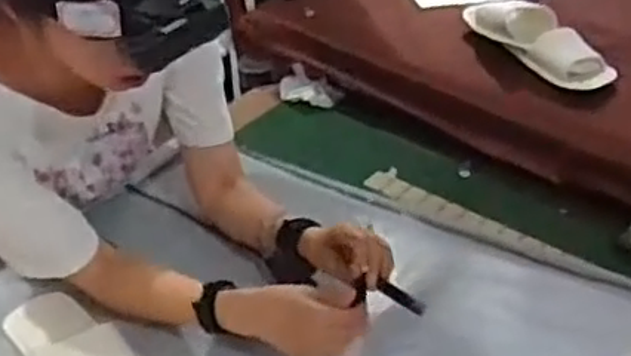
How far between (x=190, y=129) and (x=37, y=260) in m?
0.23

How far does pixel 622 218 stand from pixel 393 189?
30.3 centimetres

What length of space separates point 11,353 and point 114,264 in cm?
14.4

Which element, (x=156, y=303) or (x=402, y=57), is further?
(x=402, y=57)

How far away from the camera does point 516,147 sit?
3.804ft

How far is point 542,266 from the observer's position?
42.08 inches

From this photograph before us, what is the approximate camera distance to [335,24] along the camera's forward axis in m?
1.35

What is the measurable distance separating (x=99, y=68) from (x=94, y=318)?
0.28m

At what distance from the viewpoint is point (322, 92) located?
1339 mm

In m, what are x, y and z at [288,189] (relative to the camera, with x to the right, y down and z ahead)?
(-0.032, 0.015, 1.138)

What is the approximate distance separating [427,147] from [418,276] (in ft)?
0.92

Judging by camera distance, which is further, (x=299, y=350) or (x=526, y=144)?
(x=526, y=144)

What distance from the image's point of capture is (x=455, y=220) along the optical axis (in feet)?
3.68

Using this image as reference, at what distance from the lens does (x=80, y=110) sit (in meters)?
1.06

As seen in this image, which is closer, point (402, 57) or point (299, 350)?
point (299, 350)

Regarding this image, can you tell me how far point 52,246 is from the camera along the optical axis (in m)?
1.05

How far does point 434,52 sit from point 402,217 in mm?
277

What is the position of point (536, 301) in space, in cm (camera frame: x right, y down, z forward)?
(25.8, 14.4, 101.5)

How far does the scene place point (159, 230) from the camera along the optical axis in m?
1.15

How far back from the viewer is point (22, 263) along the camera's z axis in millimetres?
1061

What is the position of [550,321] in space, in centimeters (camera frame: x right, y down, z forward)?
(26.9, 16.4, 99.2)
